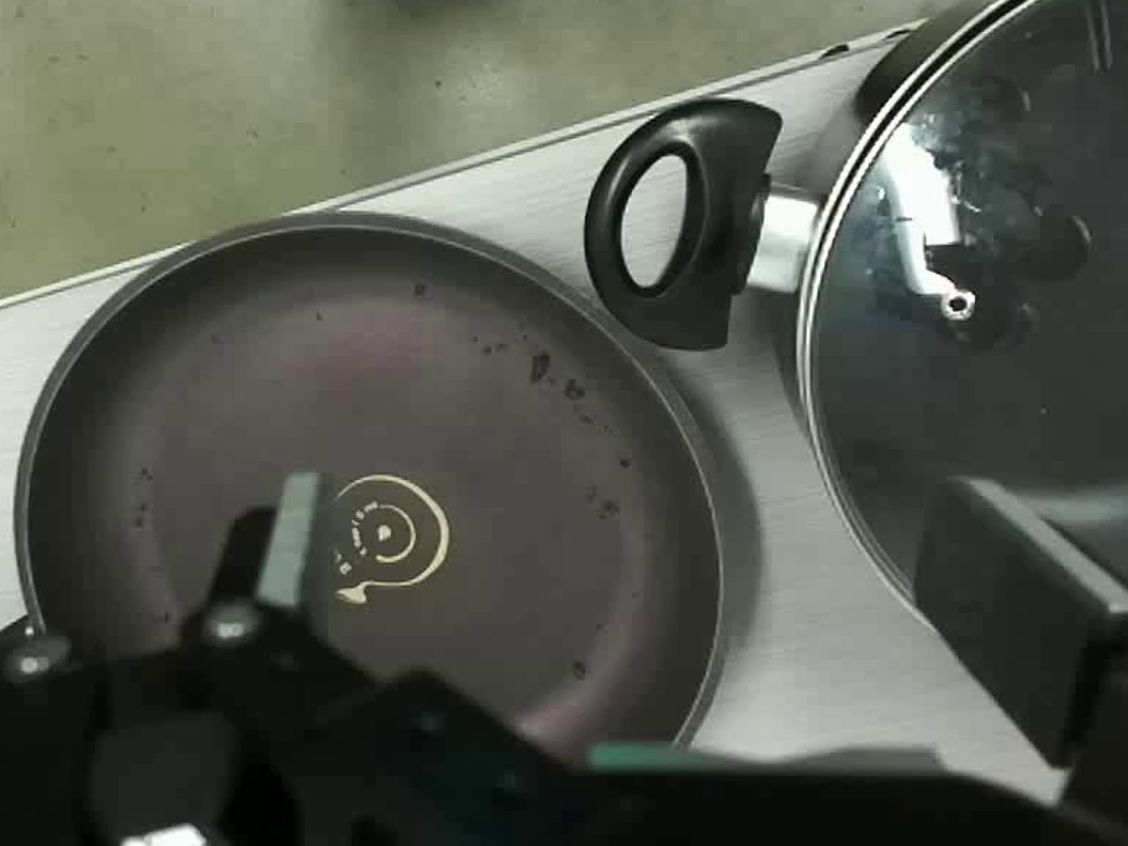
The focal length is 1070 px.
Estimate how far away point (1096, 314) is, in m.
0.322
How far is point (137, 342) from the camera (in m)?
0.485
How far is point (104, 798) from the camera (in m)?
0.104
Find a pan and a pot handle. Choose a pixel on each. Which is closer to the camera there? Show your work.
Pan: at (346, 344), depth ≈ 49.2 cm
Pot handle: at (717, 133), depth ≈ 33.6 cm
Depths: 33.6 < 49.2
Closer to the camera: pot handle
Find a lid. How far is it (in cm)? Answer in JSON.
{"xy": [1093, 199], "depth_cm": 31.6}
